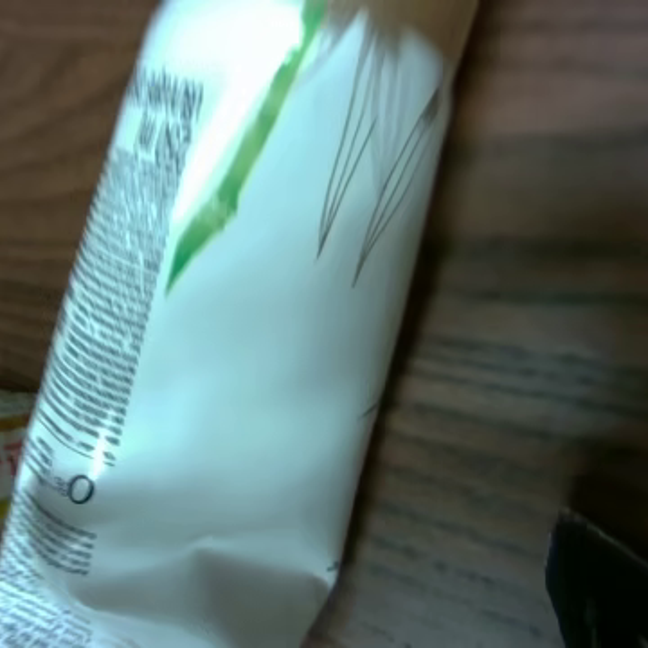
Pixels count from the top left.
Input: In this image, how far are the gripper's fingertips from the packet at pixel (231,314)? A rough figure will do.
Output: Close to 4 cm.
